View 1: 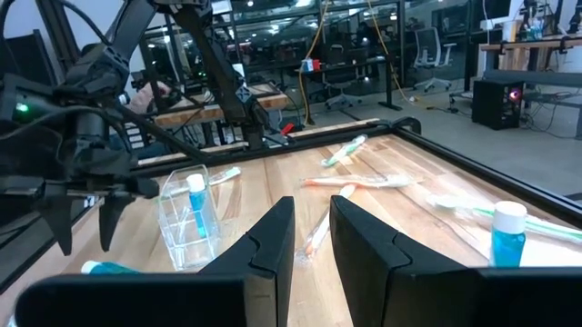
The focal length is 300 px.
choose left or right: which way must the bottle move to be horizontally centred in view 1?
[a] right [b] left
b
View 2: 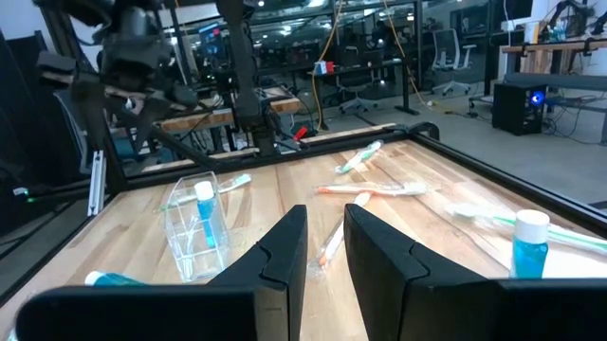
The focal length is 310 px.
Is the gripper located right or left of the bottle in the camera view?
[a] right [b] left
b
